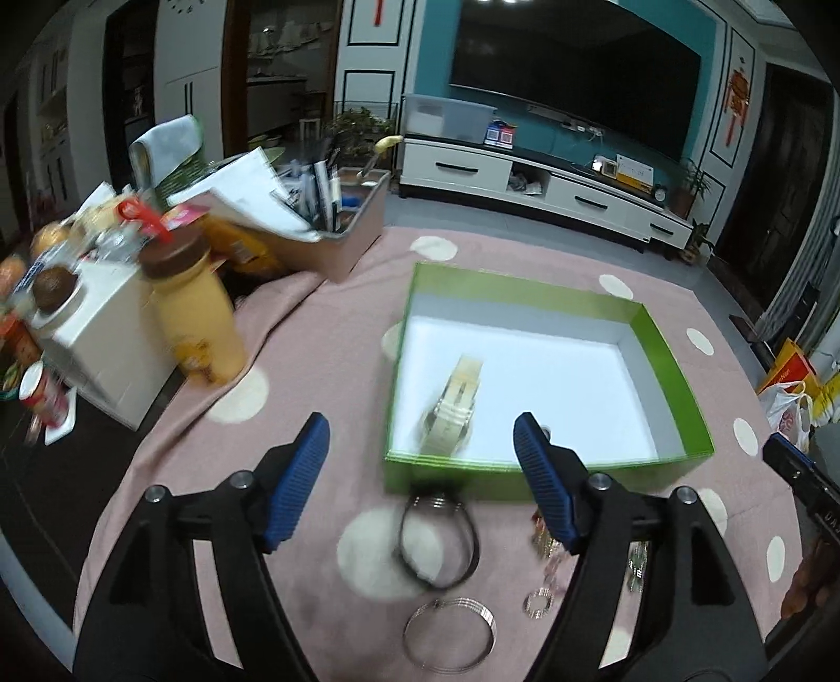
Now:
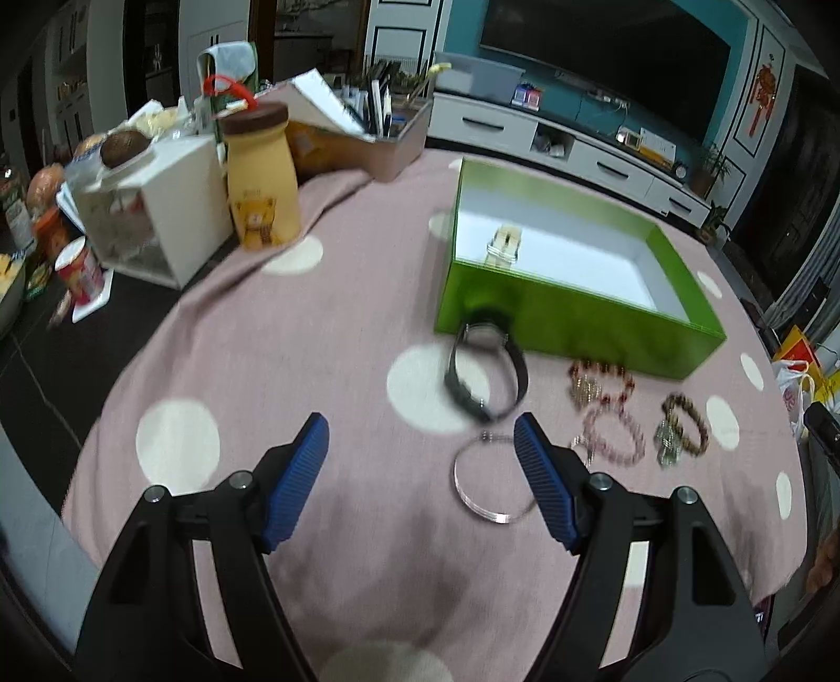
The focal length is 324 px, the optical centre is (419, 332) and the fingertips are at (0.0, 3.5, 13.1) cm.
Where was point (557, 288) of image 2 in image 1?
[502, 471]
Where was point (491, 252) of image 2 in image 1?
[441, 408]
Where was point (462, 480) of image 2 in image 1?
[413, 642]
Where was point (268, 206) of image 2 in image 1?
[202, 349]
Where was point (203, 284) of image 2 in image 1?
[152, 440]
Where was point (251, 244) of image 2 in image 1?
[196, 382]
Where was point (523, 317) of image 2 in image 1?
[476, 481]
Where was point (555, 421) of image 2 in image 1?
[513, 579]
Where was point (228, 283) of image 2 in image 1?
[177, 434]
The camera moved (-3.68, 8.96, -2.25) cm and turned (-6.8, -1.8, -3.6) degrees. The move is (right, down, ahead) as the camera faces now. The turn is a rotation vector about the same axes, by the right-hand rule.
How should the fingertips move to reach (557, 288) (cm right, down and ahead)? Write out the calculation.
In image 1: (502, 471)
Lens distortion: too large to triangulate
Depth ≈ 19.7 cm
Right of the camera ≈ 9.0 cm
Down from the camera ≈ -2.9 cm
Offset = (right, down, depth) - fingertips = (9.0, -2.9, 19.7) - (0.0, 3.5, 13.1) = (9.0, -6.4, 6.6) cm
Between the fingers? no
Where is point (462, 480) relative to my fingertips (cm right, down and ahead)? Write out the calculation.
In image 1: (413, 642)
Lens distortion: too large to triangulate
Depth ≈ 18.0 cm
Right of the camera ≈ 2.6 cm
Down from the camera ≈ 8.9 cm
Offset = (right, down, depth) - fingertips = (2.6, 8.9, 18.0) - (0.0, 3.5, 13.1) = (2.6, 5.4, 4.9) cm
Between the fingers? no
